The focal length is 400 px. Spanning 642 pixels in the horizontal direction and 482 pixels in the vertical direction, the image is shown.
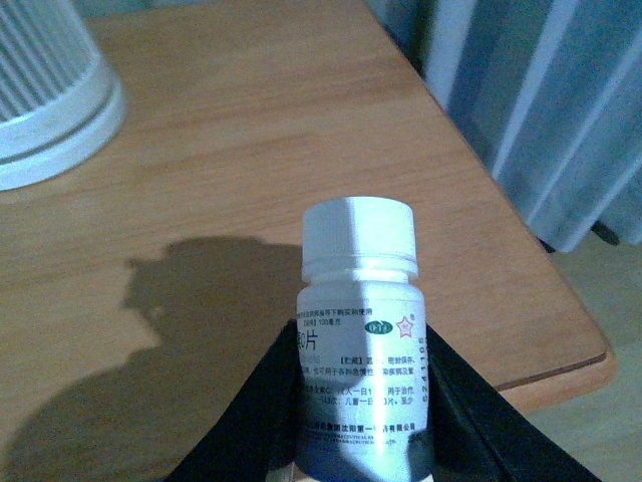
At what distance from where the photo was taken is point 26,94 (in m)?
0.211

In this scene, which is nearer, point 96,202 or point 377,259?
point 377,259

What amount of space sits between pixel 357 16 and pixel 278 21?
0.069 m

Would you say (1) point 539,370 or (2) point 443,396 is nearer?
(2) point 443,396

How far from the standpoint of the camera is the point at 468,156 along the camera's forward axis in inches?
9.43

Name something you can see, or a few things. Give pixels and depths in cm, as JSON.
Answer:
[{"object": "medicine bottle", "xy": [360, 332], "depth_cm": 7.9}, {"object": "nightstand", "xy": [251, 151], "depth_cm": 24.5}, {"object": "white ribbed cylinder", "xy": [45, 90], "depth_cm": 21.8}]

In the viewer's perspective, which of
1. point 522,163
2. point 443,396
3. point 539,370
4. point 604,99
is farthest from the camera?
point 522,163

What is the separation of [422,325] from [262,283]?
0.115m

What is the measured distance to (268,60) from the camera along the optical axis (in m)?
0.306

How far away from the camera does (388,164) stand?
0.772ft

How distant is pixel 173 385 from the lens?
0.533 feet

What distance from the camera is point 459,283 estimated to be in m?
0.187

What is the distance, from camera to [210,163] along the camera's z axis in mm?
240

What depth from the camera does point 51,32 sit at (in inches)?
8.44

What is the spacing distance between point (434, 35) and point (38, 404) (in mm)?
389

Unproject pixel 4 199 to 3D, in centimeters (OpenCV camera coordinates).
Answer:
(-18.3, -2.7, 22.8)

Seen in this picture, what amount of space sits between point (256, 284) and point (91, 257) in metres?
0.087

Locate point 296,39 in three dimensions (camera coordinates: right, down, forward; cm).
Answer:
(-2.0, -16.8, 32.4)
